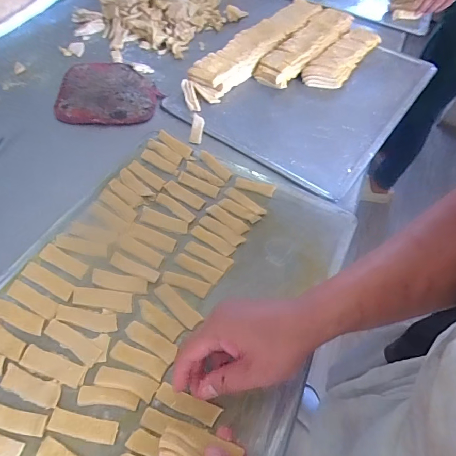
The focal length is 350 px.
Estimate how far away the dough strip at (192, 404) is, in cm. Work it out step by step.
Edges: (157, 390), (217, 418)
Physical size ≈ 6.1 cm
Size in pixels = √((217 − 157)² + (418 − 390)²) = 66 px
Distance = focal length × physical size / size in pixels = 350 × 6.1 / 66 = 32.3 cm
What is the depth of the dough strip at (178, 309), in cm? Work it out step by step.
Edges: (157, 287), (197, 325)
Physical size ≈ 5.9 cm
Size in pixels = √((197 − 157)² + (325 − 287)²) = 55 px
Distance = focal length × physical size / size in pixels = 350 × 5.9 / 55 = 37.5 cm
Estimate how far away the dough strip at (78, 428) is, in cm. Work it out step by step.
Edges: (49, 419), (116, 435)
Physical size ≈ 6.0 cm
Size in pixels = √((116 − 49)² + (435 − 419)²) = 69 px
Distance = focal length × physical size / size in pixels = 350 × 6.0 / 69 = 30.4 cm
